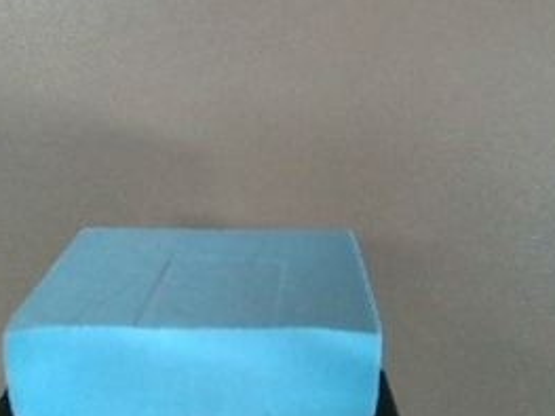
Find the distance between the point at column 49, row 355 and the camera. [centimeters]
Close to 13.1 centimeters.
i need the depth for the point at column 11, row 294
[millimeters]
It's roughly 251 millimeters from the lens.
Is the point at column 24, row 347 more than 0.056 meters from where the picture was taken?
yep
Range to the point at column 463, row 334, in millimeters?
Roughly 260 millimeters from the viewpoint.
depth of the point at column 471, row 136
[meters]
Looks like 0.249 meters.
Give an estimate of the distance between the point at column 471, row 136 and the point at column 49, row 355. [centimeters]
Around 15.7 centimeters.
